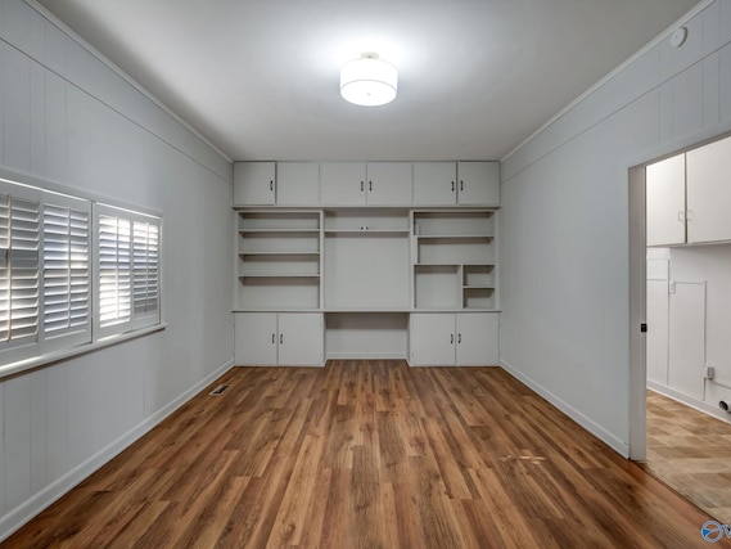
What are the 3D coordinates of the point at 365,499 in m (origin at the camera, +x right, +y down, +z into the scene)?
(0.00, 1.26, 2.00)

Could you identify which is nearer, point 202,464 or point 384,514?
point 384,514

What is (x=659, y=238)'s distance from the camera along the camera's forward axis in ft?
11.1

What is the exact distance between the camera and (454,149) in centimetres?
424

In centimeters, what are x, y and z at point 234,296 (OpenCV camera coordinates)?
(-175, 29, 480)

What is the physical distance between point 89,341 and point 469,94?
323 centimetres

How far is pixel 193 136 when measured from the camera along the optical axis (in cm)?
363

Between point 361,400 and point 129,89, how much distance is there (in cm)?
325

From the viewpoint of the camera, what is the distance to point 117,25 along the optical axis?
2.08 m

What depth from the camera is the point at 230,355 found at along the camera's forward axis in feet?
15.3

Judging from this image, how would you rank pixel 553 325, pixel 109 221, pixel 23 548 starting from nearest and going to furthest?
pixel 23 548 → pixel 109 221 → pixel 553 325

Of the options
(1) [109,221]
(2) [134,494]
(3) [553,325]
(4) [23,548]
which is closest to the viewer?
(4) [23,548]

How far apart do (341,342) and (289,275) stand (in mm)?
1221

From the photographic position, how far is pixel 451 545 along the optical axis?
166cm

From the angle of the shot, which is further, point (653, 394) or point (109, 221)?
point (653, 394)

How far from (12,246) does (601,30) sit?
3.40 metres

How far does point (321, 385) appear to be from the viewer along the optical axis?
159 inches

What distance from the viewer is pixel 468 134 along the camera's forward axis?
3742 millimetres

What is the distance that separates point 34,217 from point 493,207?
4.54 m

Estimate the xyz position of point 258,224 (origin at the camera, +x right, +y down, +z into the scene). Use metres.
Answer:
(-1.51, -0.71, 5.08)

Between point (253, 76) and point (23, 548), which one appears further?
point (253, 76)

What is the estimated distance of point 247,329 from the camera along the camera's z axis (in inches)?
188

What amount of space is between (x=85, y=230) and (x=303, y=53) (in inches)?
70.0
